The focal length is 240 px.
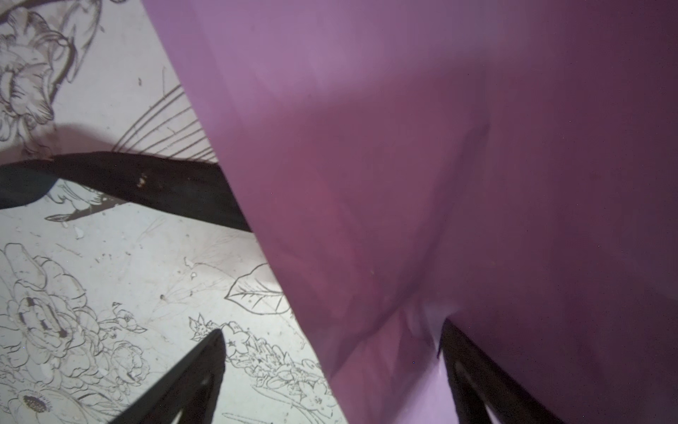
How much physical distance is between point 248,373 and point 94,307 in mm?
105

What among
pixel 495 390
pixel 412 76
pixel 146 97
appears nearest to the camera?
pixel 495 390

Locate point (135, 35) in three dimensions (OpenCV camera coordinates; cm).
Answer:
(-8.6, -6.9, 10.4)

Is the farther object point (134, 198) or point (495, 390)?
point (134, 198)

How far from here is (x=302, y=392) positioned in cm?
12.8

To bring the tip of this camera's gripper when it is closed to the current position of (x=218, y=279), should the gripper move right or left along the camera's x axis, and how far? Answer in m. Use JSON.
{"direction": "left", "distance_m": 0.058}

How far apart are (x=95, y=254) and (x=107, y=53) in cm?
10.1

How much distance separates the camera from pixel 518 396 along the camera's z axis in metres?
0.062

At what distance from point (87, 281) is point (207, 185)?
107mm

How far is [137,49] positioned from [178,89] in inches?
0.95

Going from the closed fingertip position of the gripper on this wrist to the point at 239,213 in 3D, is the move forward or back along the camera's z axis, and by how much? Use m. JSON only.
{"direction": "forward", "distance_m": 0.018}

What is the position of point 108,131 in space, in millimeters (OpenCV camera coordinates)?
(-110, -34, 117)

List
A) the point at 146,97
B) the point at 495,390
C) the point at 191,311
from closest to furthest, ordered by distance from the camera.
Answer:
1. the point at 495,390
2. the point at 146,97
3. the point at 191,311

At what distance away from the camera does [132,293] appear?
13.7 centimetres

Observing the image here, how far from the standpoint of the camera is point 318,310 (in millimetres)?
115

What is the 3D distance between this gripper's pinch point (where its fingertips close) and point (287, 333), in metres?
0.036

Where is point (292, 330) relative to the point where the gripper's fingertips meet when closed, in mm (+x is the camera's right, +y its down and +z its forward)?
(-19, 8, 26)

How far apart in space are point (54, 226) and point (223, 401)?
13.8 cm

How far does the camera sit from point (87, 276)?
0.142 m

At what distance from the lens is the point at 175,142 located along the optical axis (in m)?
0.111

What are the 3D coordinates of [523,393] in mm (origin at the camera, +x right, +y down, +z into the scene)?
(50, 46, 63)

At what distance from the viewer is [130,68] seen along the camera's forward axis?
0.352 feet

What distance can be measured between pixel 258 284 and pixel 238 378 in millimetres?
59

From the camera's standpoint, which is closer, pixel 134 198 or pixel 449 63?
pixel 449 63

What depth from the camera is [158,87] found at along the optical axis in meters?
0.107

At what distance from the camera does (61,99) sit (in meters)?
0.118

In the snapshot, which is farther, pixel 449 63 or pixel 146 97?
pixel 146 97
